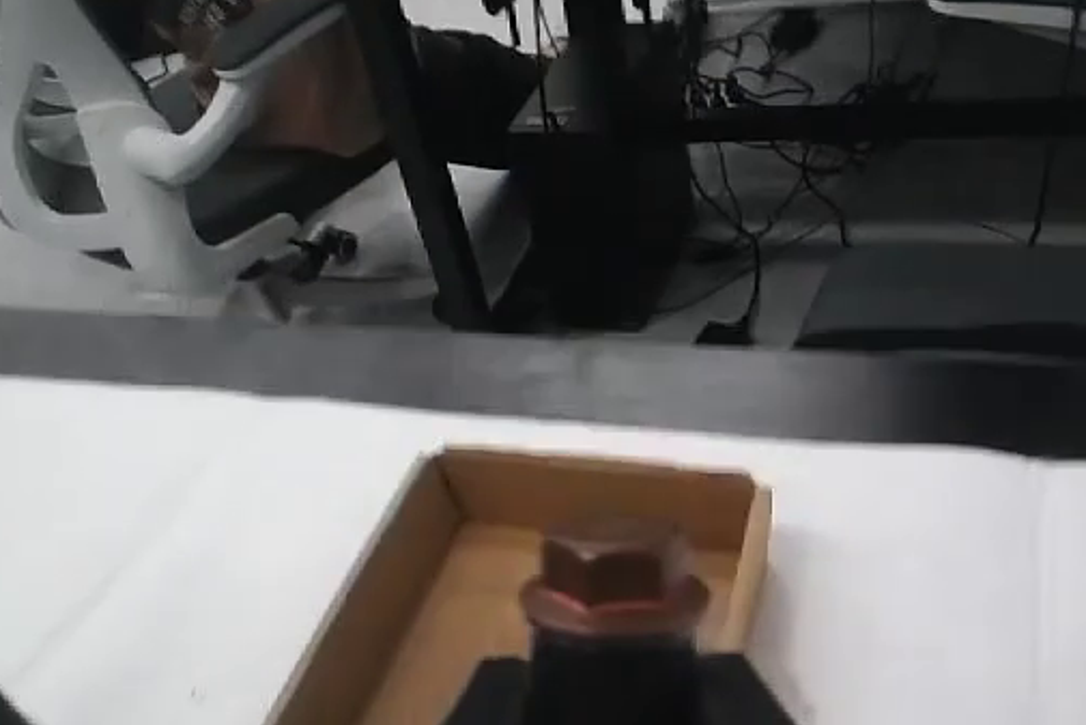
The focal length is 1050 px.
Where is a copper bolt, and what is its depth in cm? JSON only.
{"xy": [616, 575], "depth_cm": 10.3}
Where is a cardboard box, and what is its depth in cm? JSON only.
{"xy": [424, 605], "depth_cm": 44.6}
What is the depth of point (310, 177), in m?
1.548
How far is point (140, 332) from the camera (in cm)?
65.2
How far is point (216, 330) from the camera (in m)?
0.641
